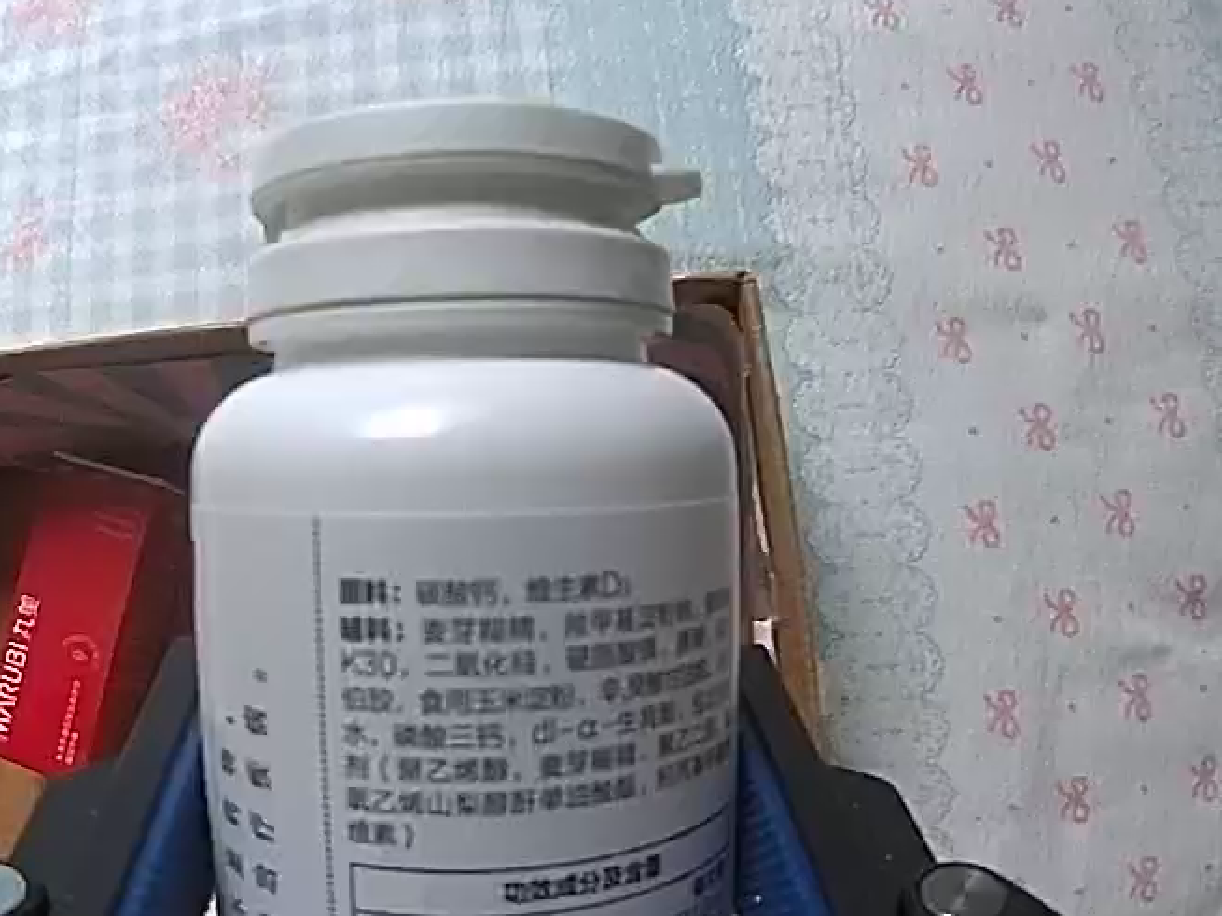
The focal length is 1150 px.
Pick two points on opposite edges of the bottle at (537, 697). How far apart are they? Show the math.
True size ≈ 4.3 cm
Edges: (203, 704), (735, 694)
Size in the image = √((735 − 203)² + (704 − 694)²) = 532 px
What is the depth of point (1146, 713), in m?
0.310
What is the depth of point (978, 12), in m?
0.372
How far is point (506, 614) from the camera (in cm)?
7.9
